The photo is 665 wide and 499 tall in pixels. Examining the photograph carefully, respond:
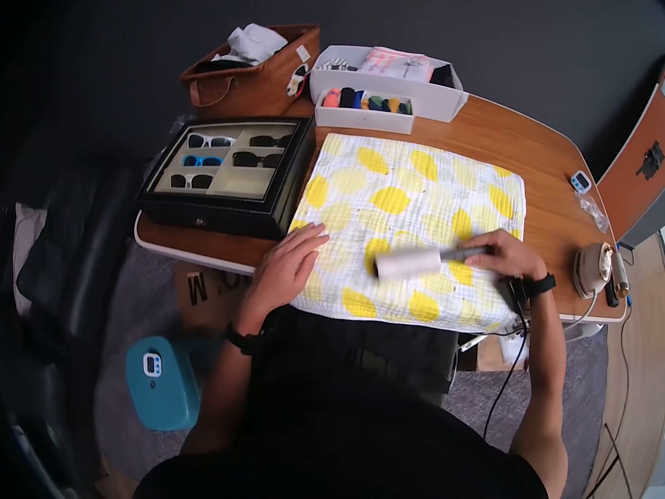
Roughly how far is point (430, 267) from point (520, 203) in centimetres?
28.9

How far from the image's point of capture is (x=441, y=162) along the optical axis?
1.564 feet

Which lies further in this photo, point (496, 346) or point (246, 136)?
point (496, 346)

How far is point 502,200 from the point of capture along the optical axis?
0.444 m

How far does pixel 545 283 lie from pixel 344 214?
371mm

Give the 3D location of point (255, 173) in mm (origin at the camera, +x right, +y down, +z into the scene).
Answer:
(-157, -153, 487)

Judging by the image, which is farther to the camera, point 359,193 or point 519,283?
point 359,193

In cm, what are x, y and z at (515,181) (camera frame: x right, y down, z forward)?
(40.5, -16.0, 45.1)

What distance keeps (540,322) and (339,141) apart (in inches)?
20.30

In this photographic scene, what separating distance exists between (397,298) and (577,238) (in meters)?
0.521

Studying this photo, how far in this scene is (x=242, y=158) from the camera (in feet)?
1.597

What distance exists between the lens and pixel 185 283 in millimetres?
955

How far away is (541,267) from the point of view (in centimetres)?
31.4

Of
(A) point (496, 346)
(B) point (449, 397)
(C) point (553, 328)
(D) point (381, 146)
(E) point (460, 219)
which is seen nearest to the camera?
(C) point (553, 328)

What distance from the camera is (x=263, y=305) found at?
0.374m

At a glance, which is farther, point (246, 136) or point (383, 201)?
point (246, 136)

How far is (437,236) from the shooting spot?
433 mm

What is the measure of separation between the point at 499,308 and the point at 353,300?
26.0cm

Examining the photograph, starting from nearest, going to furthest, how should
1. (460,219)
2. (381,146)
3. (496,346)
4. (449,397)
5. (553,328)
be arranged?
(553,328)
(460,219)
(381,146)
(496,346)
(449,397)

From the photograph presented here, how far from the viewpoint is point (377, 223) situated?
446 mm

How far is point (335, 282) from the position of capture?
0.404m

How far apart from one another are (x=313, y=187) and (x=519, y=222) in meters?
0.427

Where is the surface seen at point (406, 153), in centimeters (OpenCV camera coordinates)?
(14.8, -20.0, 48.5)
